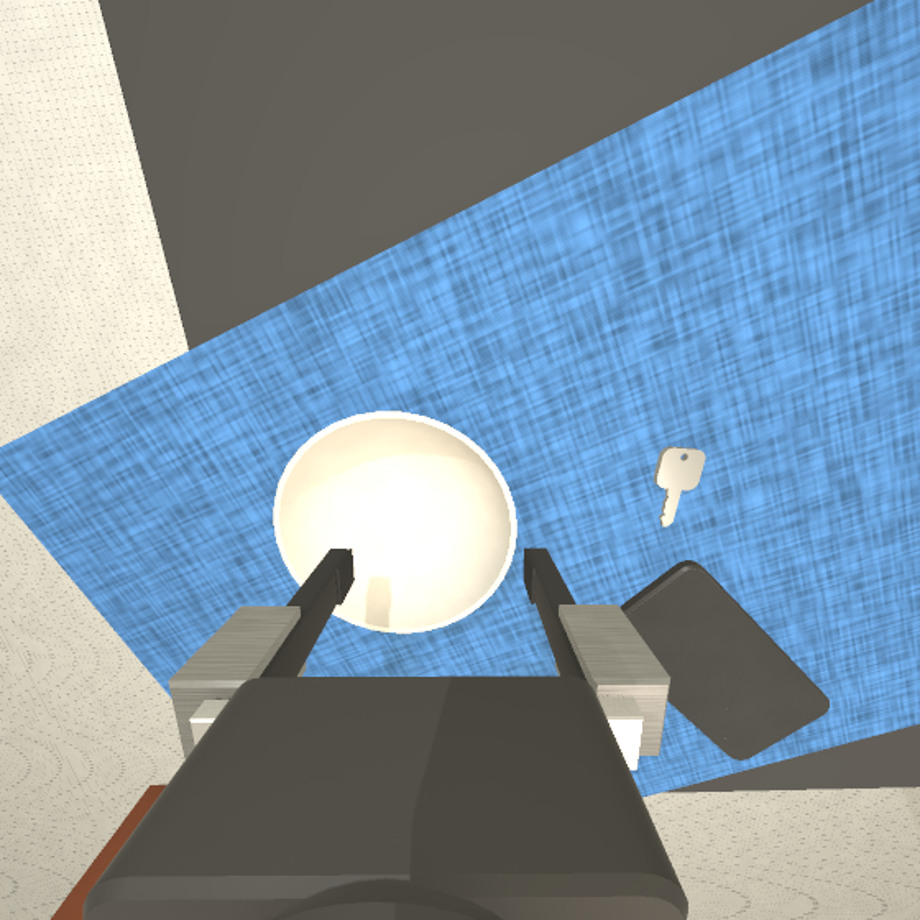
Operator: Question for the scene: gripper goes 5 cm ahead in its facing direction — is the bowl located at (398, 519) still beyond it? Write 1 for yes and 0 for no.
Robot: 0
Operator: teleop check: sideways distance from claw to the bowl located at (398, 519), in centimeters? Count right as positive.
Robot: -2.6
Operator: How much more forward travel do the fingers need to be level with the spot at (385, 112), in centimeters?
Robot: 3.3
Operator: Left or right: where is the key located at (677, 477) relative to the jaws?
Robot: right
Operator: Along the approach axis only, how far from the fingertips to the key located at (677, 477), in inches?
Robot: 1.4
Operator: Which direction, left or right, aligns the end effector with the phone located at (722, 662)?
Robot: right
